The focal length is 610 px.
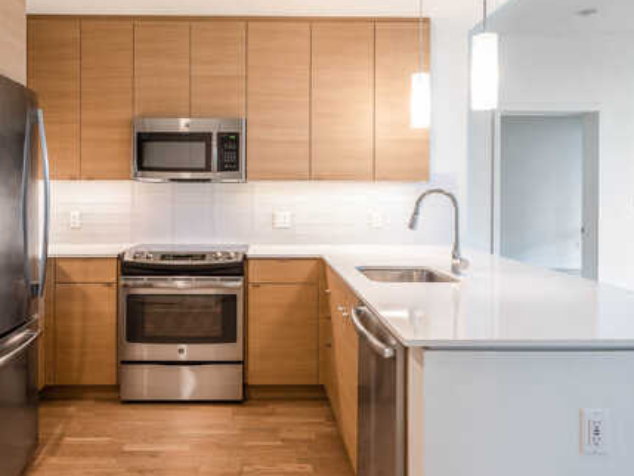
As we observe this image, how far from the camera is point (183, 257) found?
3.60 meters

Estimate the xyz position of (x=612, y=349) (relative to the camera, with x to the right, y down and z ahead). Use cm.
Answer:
(71, 27, 149)

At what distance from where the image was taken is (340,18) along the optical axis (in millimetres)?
3970

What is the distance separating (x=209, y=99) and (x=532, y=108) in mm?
3047

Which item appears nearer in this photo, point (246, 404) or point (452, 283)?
point (452, 283)

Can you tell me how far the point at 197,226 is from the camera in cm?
419

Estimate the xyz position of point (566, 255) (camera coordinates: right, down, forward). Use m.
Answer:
(3.51, 0.25, 8.77)

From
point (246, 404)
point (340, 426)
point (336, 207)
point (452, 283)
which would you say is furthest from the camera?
point (336, 207)

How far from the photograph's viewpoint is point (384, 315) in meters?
1.73

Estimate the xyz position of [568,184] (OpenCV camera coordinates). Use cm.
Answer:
(354, -76, 882)

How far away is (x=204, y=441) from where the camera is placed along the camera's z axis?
301 centimetres

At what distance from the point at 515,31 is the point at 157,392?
416 cm

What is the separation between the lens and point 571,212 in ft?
29.0

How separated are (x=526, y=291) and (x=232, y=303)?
1862mm

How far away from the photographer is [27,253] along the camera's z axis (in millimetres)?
2465

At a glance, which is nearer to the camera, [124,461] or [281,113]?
[124,461]

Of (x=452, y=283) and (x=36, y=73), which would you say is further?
(x=36, y=73)

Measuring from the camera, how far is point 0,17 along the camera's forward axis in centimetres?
248

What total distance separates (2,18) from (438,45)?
8.95 ft

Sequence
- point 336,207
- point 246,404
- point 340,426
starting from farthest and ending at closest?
point 336,207, point 246,404, point 340,426

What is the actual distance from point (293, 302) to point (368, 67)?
5.29 feet

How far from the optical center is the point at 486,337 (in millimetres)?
1471

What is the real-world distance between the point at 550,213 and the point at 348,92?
5702 mm
